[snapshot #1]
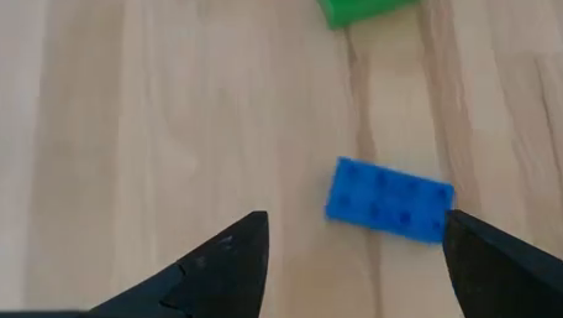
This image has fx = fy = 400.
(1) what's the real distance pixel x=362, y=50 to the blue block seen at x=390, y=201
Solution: ~10.2 cm.
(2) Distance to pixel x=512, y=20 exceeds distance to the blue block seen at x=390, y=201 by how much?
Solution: ~4.5 cm.
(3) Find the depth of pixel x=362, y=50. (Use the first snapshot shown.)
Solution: ~25.1 cm.
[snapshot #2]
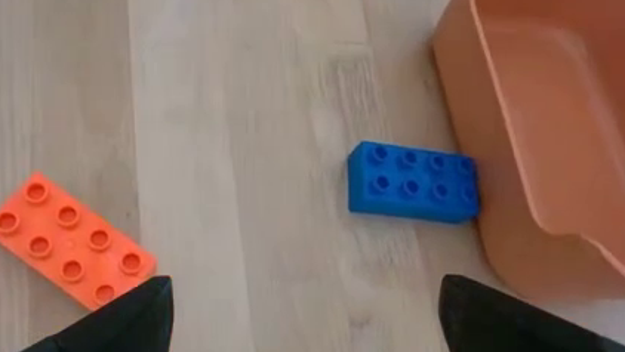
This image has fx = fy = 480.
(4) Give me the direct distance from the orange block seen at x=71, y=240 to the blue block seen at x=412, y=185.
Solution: ~15.8 cm.
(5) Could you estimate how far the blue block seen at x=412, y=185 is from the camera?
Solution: ~24.3 cm.
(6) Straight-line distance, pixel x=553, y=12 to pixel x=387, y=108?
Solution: ~14.1 cm.
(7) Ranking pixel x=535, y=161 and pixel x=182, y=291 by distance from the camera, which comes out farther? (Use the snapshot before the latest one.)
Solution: Pixel x=535, y=161.
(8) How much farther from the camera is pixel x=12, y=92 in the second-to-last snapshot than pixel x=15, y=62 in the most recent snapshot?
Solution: 3.7 cm.
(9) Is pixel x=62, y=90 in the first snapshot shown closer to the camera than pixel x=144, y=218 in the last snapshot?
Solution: No.
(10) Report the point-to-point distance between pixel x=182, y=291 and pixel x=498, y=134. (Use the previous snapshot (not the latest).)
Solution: ~22.5 cm.
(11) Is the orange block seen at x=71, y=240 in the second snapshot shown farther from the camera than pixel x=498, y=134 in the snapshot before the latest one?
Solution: No.
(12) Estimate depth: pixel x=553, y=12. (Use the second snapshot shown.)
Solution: ~33.5 cm.
